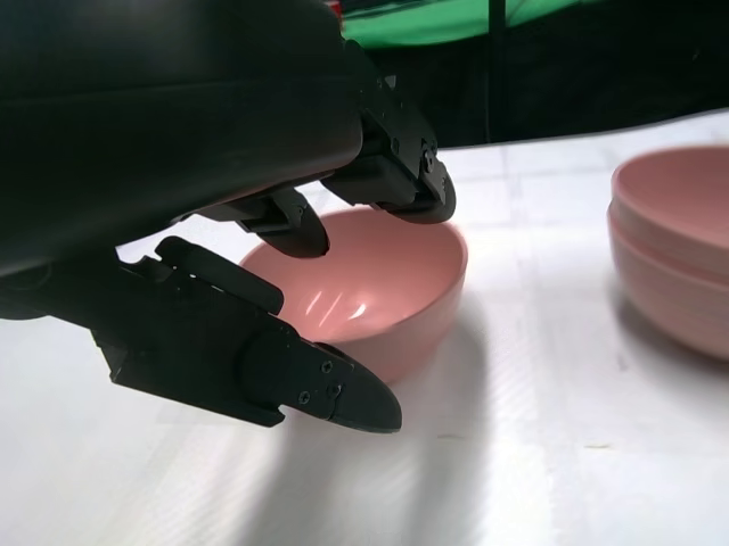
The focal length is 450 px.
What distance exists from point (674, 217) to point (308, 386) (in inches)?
8.75

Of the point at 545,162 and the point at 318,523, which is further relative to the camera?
the point at 545,162

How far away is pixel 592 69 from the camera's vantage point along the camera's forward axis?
0.65 m

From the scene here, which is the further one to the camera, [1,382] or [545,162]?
[545,162]

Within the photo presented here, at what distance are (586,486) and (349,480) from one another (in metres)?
0.09

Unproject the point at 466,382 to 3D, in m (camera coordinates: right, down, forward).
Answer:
(0.047, 0.054, 0.220)

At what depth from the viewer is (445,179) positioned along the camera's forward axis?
0.474 feet

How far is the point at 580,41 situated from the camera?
2.072 ft

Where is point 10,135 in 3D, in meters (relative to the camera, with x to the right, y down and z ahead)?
(-0.041, -0.016, 0.051)

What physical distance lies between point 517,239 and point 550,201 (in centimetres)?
6.1

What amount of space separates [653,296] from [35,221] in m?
0.22

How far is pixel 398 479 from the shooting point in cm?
18.2

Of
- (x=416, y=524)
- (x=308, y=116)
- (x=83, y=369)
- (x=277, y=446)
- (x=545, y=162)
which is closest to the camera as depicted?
(x=308, y=116)

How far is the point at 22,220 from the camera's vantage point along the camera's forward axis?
0.05m

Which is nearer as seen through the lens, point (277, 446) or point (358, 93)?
point (358, 93)

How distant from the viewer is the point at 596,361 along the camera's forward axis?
8.62 inches

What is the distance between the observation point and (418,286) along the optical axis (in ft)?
0.80

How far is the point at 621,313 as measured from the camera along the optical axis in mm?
242

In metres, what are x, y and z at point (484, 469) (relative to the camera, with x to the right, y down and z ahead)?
(0.046, 0.079, 0.181)

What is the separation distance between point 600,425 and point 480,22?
0.60m

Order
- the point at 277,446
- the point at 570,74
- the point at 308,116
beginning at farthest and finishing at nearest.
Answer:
the point at 570,74 → the point at 277,446 → the point at 308,116

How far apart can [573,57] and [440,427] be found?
2.097ft

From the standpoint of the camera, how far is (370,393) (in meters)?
0.12
